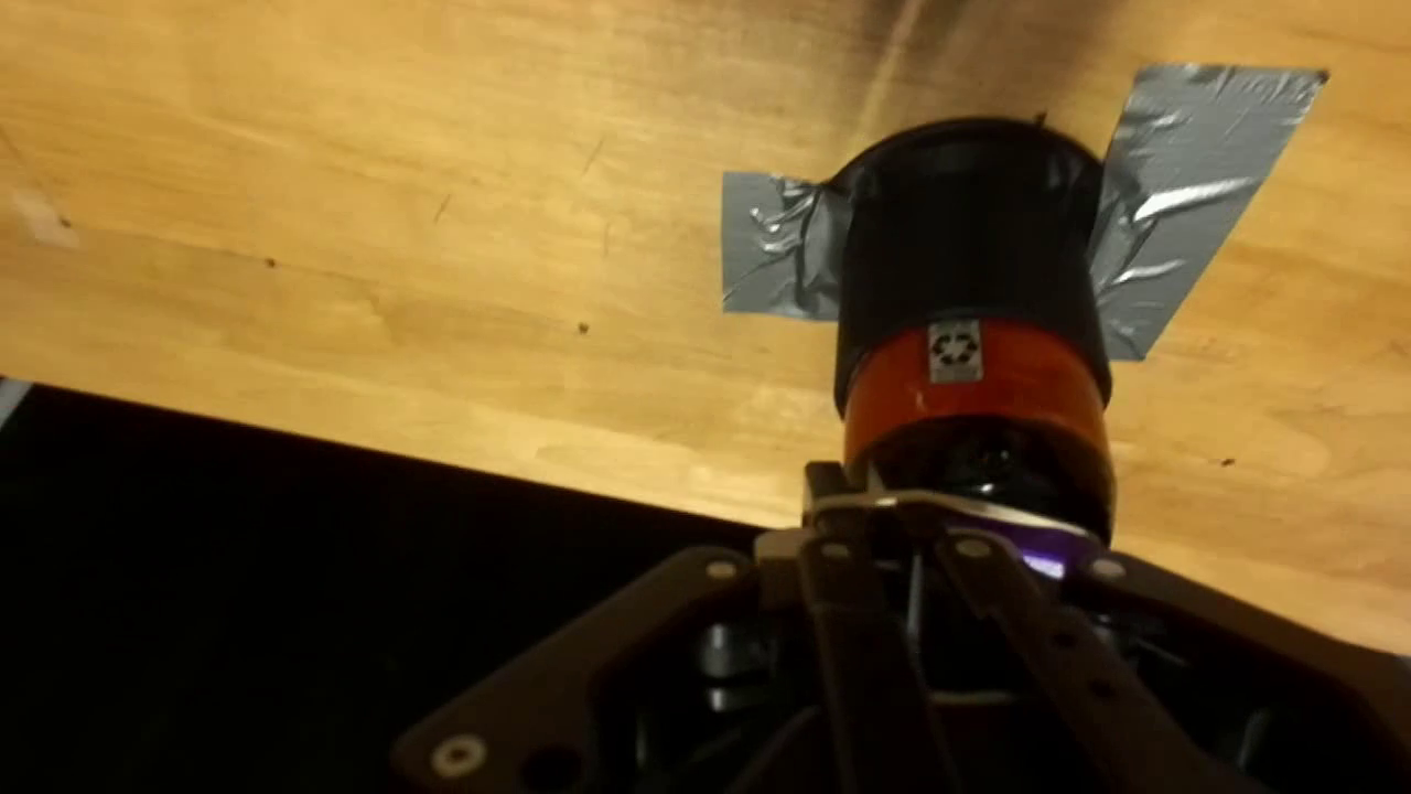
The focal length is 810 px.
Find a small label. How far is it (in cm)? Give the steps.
Position in the image: (954, 350)
Opposite edges: (927, 353), (982, 350)
Span in the image = √((982 - 927)² + (353 - 350)²) = 55 px
Physical span ≈ 1.4 cm
Distance from the camera = focal length × physical span / span in the image = 810 × 1.4 / 55 = 20.6 cm
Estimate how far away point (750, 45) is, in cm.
23.8
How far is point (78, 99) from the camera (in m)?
0.29
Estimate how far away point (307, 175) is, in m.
0.31
